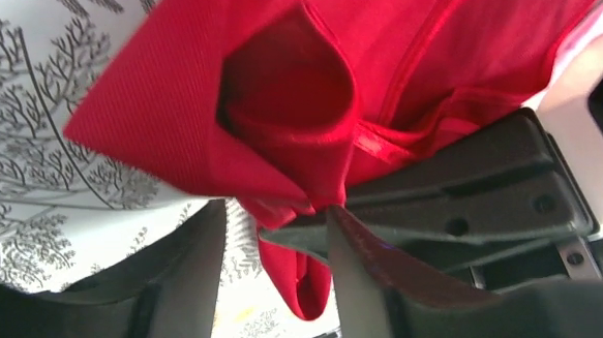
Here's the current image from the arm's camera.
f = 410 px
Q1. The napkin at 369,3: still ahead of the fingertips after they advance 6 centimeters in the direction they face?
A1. nope

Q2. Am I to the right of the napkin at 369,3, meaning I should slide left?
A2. nope

